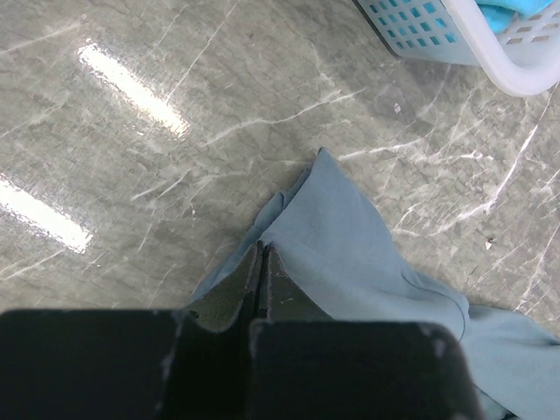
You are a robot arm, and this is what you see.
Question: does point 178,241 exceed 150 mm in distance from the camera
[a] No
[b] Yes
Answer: b

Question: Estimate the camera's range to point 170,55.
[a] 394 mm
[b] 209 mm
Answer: b

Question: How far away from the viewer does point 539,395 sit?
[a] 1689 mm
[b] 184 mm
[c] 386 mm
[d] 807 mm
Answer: c

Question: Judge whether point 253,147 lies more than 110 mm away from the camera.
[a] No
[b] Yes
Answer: b

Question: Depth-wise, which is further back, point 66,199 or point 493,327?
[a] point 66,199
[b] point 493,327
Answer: b

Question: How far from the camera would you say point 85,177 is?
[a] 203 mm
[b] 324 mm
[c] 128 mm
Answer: a

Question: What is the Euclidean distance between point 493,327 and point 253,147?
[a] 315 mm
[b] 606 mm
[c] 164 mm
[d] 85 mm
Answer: a

